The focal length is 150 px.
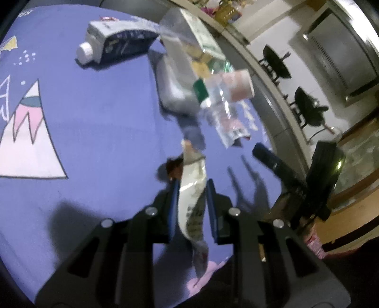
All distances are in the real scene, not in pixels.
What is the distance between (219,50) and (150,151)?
0.15m

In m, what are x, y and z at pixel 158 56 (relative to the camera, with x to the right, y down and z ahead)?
(-0.062, -0.178, 0.230)

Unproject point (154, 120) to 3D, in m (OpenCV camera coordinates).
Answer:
(-0.045, -0.036, 0.168)

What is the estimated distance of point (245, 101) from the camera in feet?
1.49

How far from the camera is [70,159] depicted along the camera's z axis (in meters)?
0.09

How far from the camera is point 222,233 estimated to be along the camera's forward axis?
2.52 inches

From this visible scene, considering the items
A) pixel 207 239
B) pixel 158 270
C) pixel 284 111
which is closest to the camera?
pixel 158 270

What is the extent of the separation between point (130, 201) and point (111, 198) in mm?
18

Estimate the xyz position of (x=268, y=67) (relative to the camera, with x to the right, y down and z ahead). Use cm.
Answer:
(57.3, -62.7, 85.7)

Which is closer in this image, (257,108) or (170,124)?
(170,124)

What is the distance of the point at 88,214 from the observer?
8.6 cm

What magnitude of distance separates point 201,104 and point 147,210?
5.02 inches

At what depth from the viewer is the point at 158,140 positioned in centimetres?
16.2

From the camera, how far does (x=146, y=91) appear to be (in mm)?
175

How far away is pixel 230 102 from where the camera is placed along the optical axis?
152mm

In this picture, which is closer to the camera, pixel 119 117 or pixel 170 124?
pixel 119 117

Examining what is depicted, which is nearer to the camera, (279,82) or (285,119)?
(285,119)

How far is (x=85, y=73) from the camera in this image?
12.0 centimetres

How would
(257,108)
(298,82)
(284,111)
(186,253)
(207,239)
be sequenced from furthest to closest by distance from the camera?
(298,82)
(257,108)
(284,111)
(207,239)
(186,253)

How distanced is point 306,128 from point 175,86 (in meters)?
1.20

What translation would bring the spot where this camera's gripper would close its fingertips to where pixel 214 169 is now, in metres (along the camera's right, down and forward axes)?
(0.033, -0.008, 0.079)

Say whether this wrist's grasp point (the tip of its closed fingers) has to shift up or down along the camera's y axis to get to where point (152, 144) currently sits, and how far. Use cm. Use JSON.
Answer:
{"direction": "up", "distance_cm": 4.1}

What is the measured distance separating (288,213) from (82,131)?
28.6 centimetres

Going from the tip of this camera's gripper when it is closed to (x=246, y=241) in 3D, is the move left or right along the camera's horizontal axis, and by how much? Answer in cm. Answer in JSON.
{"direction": "right", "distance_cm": 2.5}

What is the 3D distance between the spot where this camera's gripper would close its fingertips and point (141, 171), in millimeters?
51

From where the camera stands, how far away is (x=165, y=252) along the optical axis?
0.12 meters
